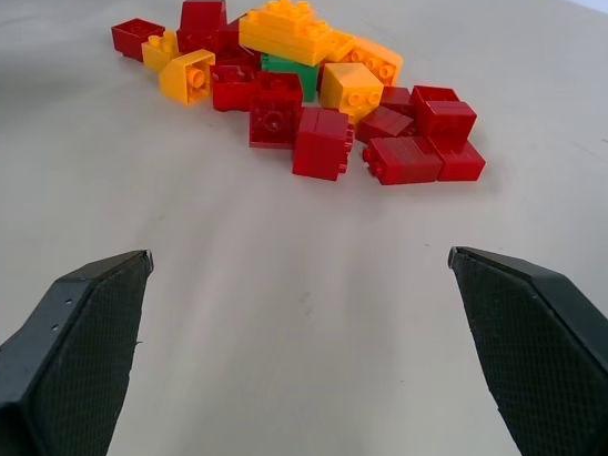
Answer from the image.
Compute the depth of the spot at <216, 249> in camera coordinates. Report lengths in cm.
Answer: Close to 21.7 cm.
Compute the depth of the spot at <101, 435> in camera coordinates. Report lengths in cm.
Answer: Close to 7.0 cm.
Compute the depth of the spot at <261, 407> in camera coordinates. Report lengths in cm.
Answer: Close to 16.3 cm.
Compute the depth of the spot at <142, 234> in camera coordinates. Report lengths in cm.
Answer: Close to 21.8 cm.
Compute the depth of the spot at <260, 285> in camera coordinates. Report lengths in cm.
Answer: Close to 20.4 cm.
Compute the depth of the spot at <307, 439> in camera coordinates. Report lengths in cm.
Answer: Close to 15.6 cm.
